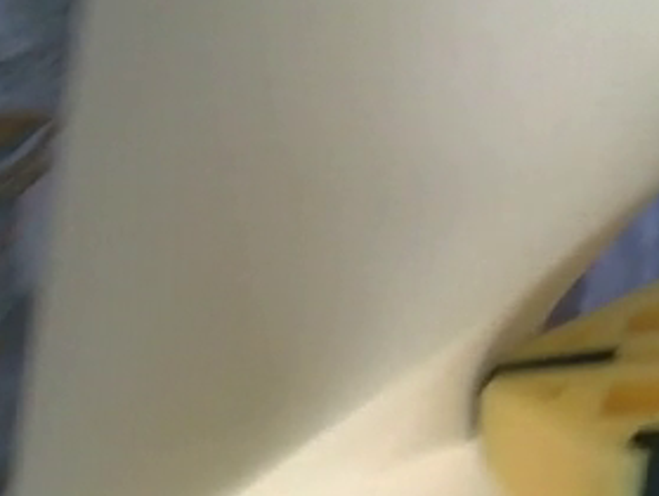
- Tell me the distance from the viewpoint to the sheet at (395, 131). Roughly is fine. Don't use digits.
- thirteen centimetres
- What's the distance from my viewpoint to pixel (374, 275)? Roughly is fine. Don't use digits.
- thirteen centimetres
- How far would I have to move to get from pixel (575, 454) to the sheet at (395, 131) in a straight line? Roughly is fine. Don't use digits.
- five centimetres
- How far would I have to move to get from pixel (655, 154) to pixel (629, 435) in a straight line? Roughly is fine. Don't use digits.
- seven centimetres
- In this picture, how far from the camera is pixel (629, 435)? Roughly is fine. Don't use digits.
- twelve centimetres
- From this vantage point, how far off is pixel (575, 454)? Roughly is fine. Don't use digits.
- twelve centimetres
